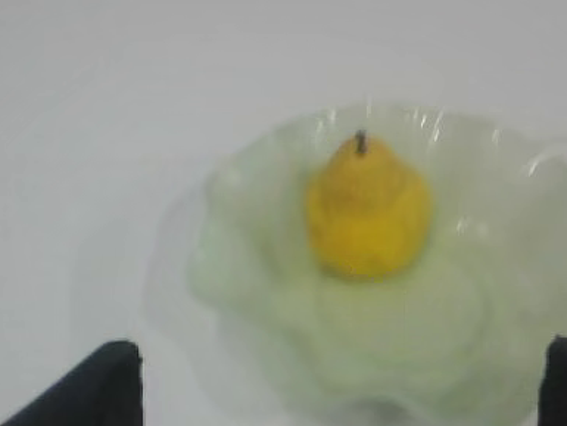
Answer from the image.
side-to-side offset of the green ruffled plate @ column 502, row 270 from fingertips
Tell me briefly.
Just about 3.8 inches to the right.
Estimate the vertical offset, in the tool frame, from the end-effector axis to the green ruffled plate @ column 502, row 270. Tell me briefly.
It's 4.5 inches down.
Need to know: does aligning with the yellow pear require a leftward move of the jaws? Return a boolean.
False
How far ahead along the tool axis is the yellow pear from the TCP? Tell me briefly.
Roughly 9.2 inches ahead of the tips.
